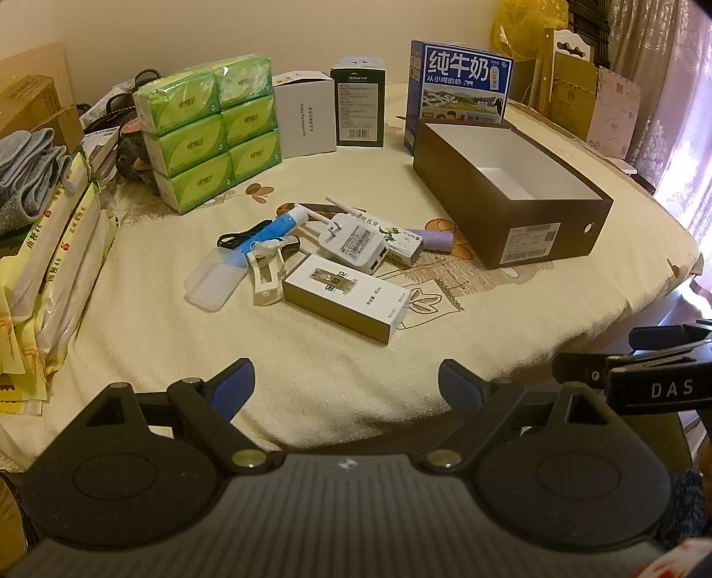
please estimate depth for the small green-print carton located at x=401, y=242
1: 71 cm
2: 45 cm
3: 29 cm

2

So how far is the point at x=278, y=261 from the white-and-gold box located at x=345, y=298?
1: 23 cm
2: 12 cm

2

Camera distance of the white-and-gold box located at x=345, y=298?
1: 17 cm
2: 37 cm

2

From this vantage point, how far off is the white clip located at x=267, y=275?
1: 23 cm
2: 42 cm
3: 12 cm
4: 6 cm

2

In the actual world, the small green-print carton located at x=401, y=242 is how far from the white router located at x=356, y=242?
1: 12 cm
2: 6 cm

2

Is the white router located at x=356, y=242 nearer the camera than the white box located at x=307, y=118, or is it the reverse?
1: the white box
2: the white router

2

How far from the camera would you say the purple tube located at x=434, y=240 is?
1: 26 cm
2: 15 cm
3: 8 cm
4: 48 cm

4

